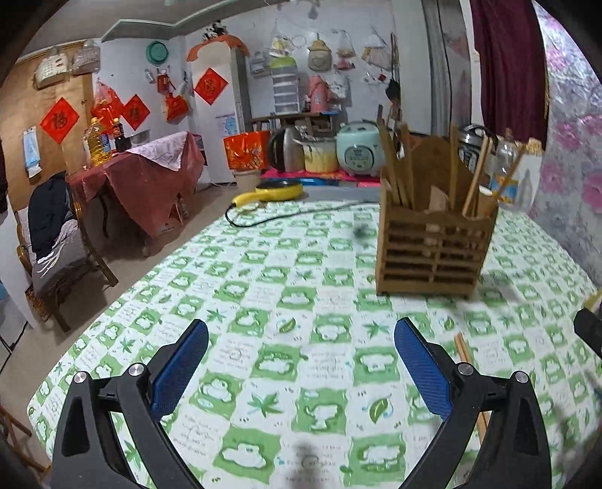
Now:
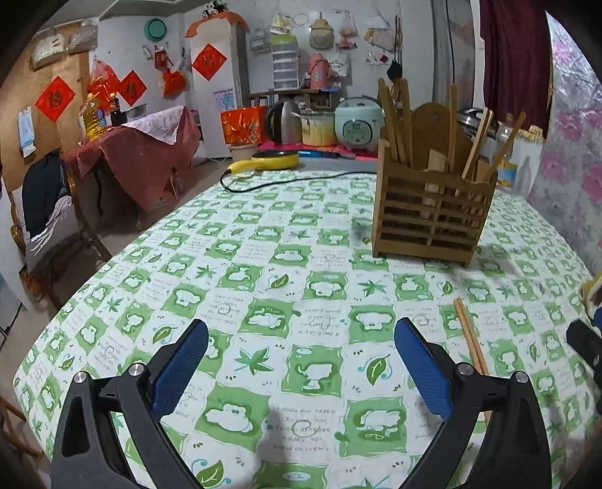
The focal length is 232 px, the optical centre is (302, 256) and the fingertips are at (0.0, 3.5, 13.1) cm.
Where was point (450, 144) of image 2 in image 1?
[450, 184]
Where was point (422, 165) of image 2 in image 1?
[423, 204]
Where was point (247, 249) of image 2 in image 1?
[254, 292]
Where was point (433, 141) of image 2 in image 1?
[434, 178]
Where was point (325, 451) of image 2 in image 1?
[331, 482]
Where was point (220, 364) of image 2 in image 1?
[234, 407]
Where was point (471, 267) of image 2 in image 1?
[473, 299]
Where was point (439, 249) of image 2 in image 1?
[441, 284]
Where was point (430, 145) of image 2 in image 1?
[431, 181]
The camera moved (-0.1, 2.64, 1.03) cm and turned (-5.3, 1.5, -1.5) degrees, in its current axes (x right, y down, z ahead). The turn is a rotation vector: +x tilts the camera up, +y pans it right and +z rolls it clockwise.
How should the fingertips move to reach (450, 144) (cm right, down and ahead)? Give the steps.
Match in image 1: (450, 184)
Lens distortion: too large to triangulate
Estimated depth ~ 17.9 cm
Right of the camera ~ 15.0 cm
Down from the camera ~ -11.4 cm
From the fingertips = (right, down, depth) - fingertips = (15.0, -11.4, 17.9) - (0.0, 3.5, 13.1) = (15.0, -14.9, 4.8) cm
Between the fingers? no
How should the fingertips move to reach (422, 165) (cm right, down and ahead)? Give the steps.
Match in image 1: (423, 204)
Lens distortion: too large to triangulate
Estimated depth ~ 25.3 cm
Right of the camera ~ 15.5 cm
Down from the camera ~ -11.7 cm
From the fingertips = (right, down, depth) - fingertips = (15.5, -11.7, 25.3) - (0.0, 3.5, 13.1) = (15.5, -15.2, 12.2) cm
Between the fingers? no
